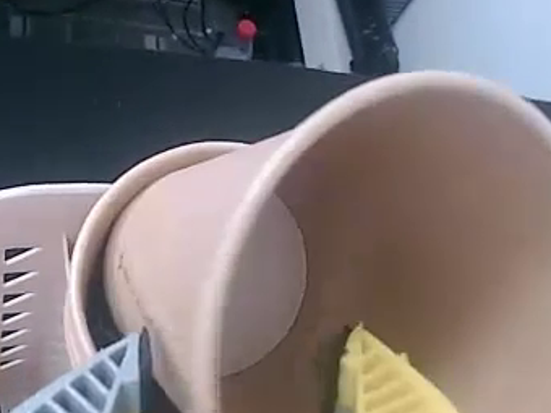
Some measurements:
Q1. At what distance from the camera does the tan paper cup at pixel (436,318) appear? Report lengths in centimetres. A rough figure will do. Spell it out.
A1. Sixteen centimetres

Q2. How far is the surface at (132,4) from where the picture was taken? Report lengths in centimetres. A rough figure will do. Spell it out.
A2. One hundred twenty-two centimetres

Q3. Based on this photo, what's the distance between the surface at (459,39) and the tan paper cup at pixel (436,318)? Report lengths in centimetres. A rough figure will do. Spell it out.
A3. Ninety-two centimetres

